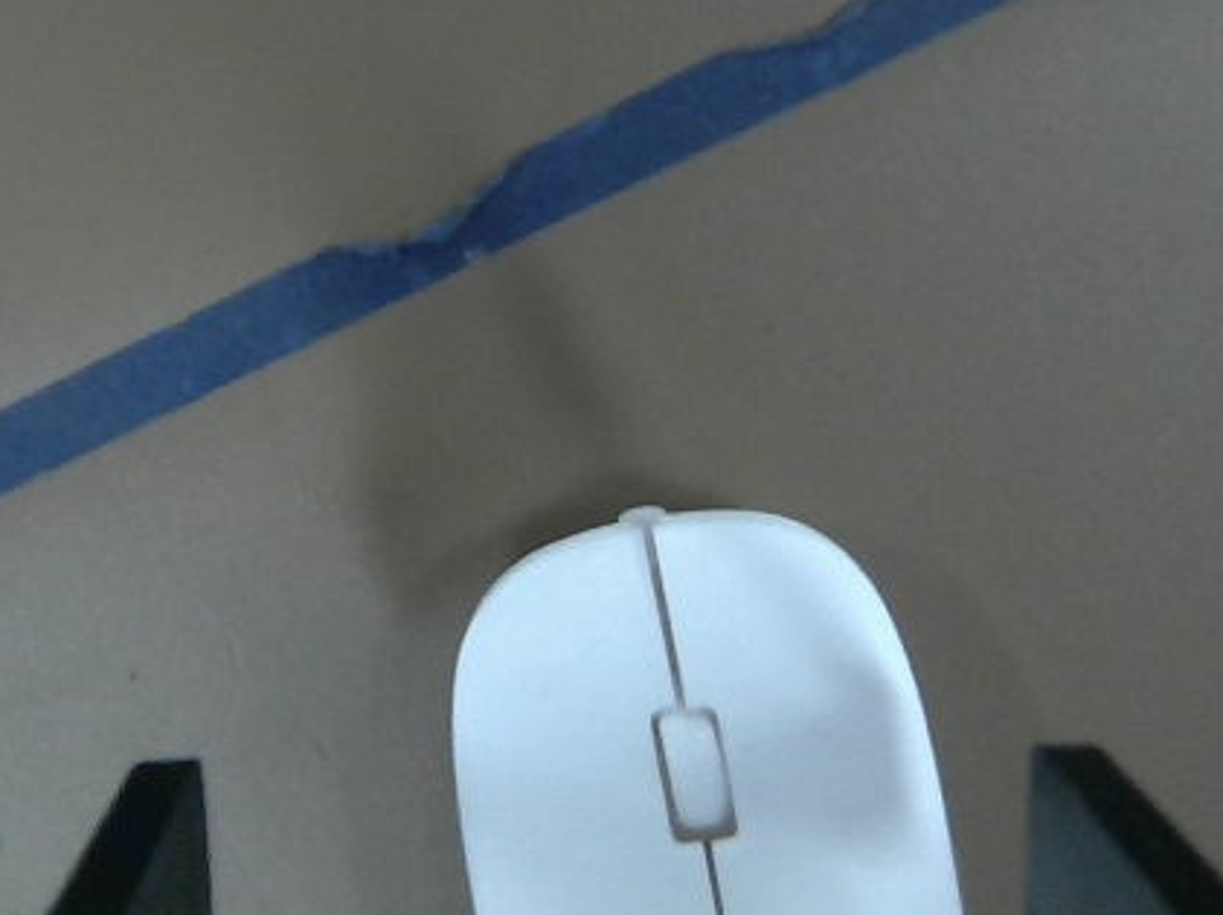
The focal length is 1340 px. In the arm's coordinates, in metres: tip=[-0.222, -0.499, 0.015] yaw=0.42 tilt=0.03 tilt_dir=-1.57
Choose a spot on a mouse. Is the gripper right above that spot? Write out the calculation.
Mouse: pixel (710, 788)
Going straight down, the gripper lands at: (611, 791)
Offset right in the picture ≈ 0.012 m
Offset up in the picture ≈ 0.001 m
Picture right, in the arm's axes = (cos(yaw), sin(yaw)) = (cos(0.42), sin(0.42)) = (0.913, 0.408)
Picture up, in the arm's axes = (-sin(yaw), cos(yaw)) = (-0.408, 0.913)
Move = offset right × picture right + offset up × picture up = 0.012 × (0.913, 0.408) + 0.001 × (-0.408, 0.913) = (0.011, 0.006) m
Goal = tip + move = (-0.222, -0.499) + (0.011, 0.006) = (-0.211, -0.493) m
Length of the move = √(0.011² + 0.006²) = 0.013 m
Lined up (within 0.02 m)? 0.013 < 0.02, so yes
